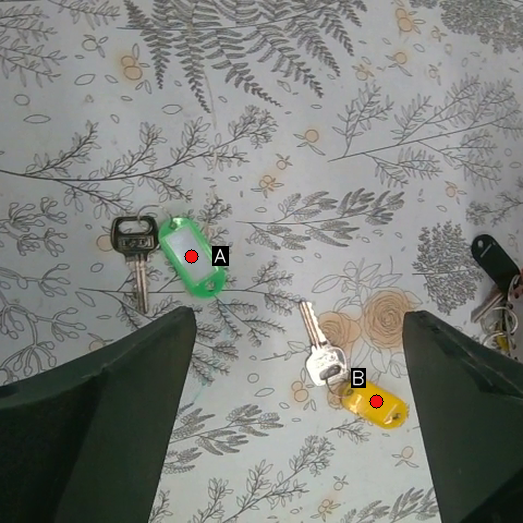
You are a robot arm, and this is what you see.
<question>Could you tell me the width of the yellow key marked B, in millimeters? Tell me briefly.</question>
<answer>22 mm, roughly.</answer>
